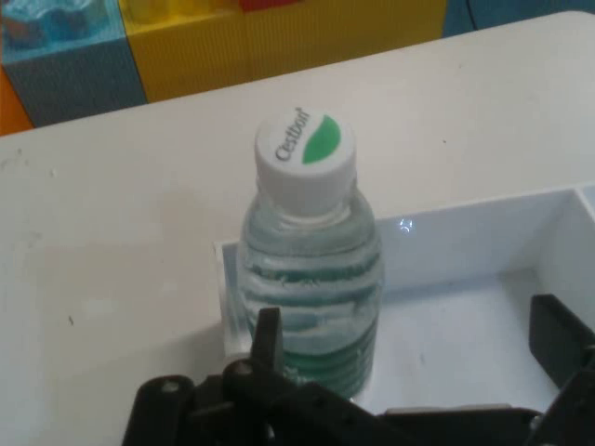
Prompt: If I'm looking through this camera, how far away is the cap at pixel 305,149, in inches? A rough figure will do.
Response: It's roughly 7 inches from the lens.

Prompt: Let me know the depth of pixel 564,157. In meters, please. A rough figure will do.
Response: Close to 0.42 meters.

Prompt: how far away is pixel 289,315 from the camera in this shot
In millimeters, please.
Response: Its depth is about 211 millimeters.

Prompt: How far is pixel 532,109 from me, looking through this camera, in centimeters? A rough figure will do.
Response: It's about 46 centimeters away.

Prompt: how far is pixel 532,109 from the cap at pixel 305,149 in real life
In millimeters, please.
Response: Roughly 349 millimeters.

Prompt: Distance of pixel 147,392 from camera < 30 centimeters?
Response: Yep.

